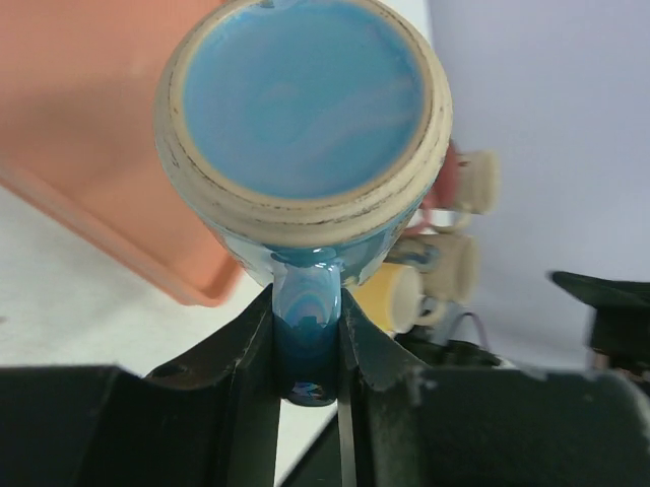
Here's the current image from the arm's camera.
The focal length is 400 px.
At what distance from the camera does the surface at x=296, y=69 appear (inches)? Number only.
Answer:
4.0
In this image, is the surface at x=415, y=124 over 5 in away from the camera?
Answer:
No
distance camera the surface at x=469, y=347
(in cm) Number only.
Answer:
64.9
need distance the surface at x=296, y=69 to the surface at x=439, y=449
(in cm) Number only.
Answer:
9.6
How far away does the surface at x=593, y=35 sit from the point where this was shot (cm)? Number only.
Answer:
59.4
